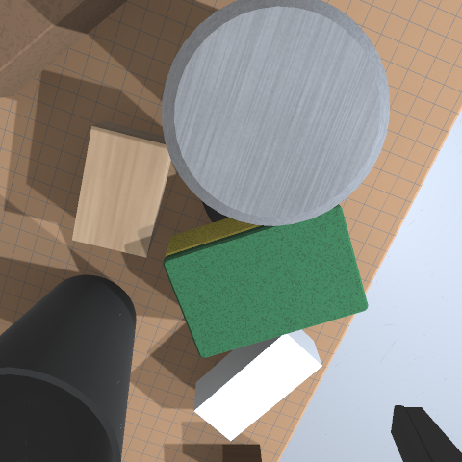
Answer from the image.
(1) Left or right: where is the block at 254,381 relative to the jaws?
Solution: Right
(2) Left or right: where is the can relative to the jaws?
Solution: Right
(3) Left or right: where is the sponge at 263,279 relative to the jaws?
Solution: Right
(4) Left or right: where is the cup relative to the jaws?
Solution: Left
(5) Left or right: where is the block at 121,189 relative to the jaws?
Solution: Left
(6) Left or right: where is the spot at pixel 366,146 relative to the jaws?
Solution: Right
